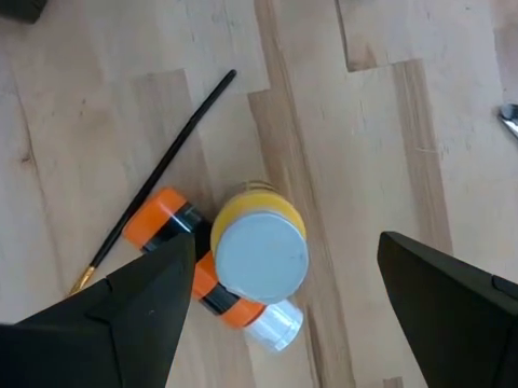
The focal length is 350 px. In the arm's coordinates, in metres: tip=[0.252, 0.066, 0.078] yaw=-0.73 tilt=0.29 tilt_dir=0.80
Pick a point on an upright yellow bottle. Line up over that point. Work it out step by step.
Upright yellow bottle: pixel (259, 255)
Where the gripper would land: (297, 251)
Offset right in the picture ≈ -0.011 m
Offset up in the picture ≈ -0.001 m
Picture right, in the arm's axes = (cos(yaw), sin(yaw)) = (cos(-0.73), sin(-0.73)) = (0.745, -0.667)
Picture up, in the arm's axes = (-sin(yaw), cos(yaw)) = (0.667, 0.745)
Move = offset right × picture right + offset up × picture up = -0.011 × (0.745, -0.667) + (-0.001) × (0.667, 0.745) = (-0.009, 0.007) m
New position = tip + move = (0.252, 0.066) + (-0.009, 0.007) = (0.243, 0.073) m
Distance to move = √((-0.009)² + 0.007²) = 0.011 m
Lined up before moving (within 0.02 m)? 0.011 < 0.02, so yes
